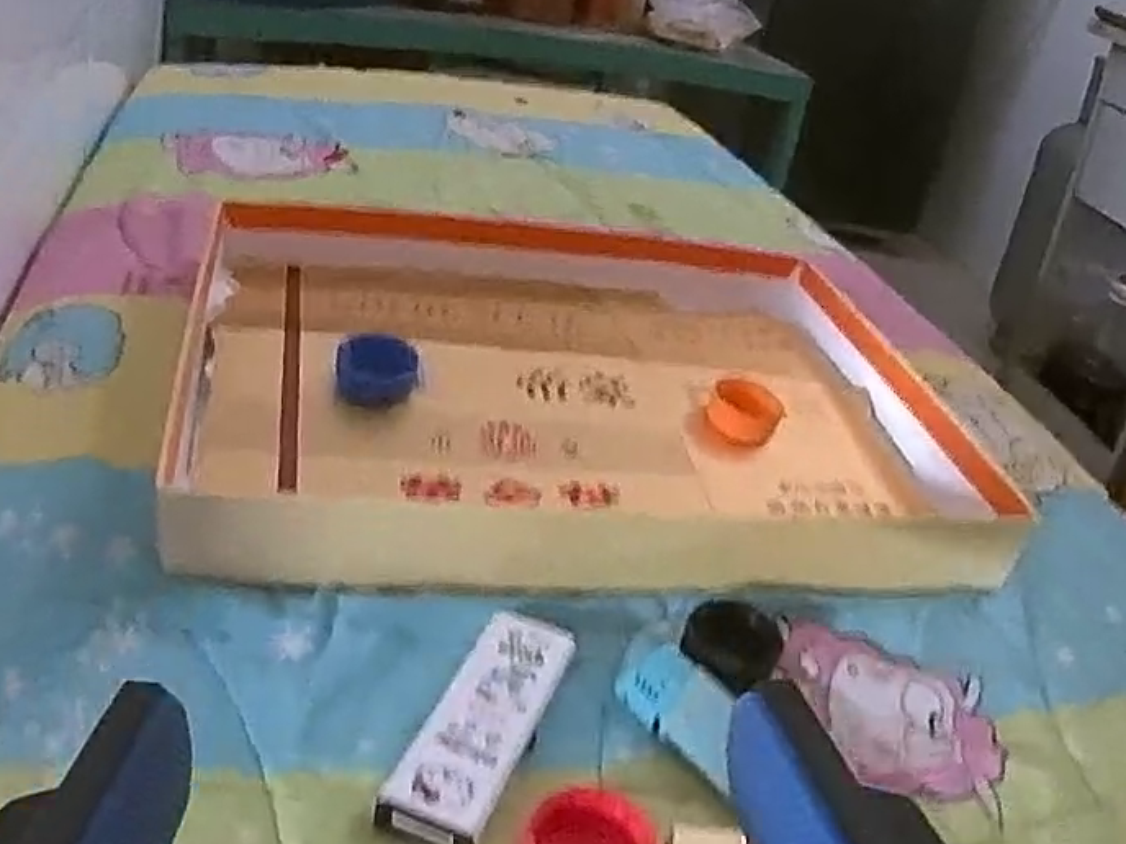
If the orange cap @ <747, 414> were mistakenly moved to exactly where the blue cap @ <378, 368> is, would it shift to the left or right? left
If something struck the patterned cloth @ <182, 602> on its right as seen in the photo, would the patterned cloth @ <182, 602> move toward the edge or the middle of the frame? the edge
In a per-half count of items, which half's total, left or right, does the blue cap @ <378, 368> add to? left
